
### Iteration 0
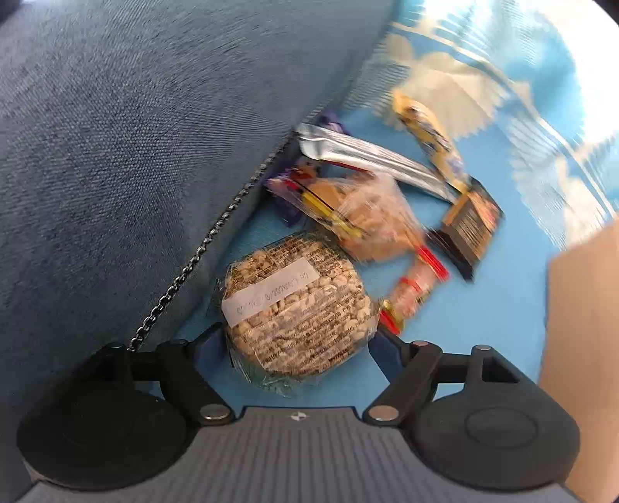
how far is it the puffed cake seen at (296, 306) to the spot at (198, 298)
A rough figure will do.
64 millimetres
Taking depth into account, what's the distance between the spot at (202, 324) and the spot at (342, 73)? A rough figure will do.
219 millimetres

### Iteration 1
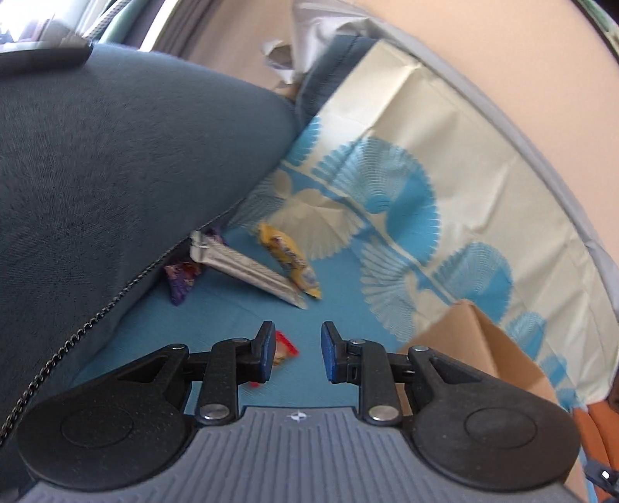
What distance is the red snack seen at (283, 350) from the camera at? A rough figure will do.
256 millimetres
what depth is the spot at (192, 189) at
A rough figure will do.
192 millimetres
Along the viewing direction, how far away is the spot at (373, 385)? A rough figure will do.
71 millimetres
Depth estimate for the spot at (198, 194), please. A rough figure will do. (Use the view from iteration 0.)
108 millimetres
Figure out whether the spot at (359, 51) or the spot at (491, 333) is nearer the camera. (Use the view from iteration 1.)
the spot at (491, 333)
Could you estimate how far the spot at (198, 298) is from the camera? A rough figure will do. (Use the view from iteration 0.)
162 millimetres
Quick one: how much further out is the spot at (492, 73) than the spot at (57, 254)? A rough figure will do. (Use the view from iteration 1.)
449 millimetres
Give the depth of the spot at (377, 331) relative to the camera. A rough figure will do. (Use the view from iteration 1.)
393 millimetres
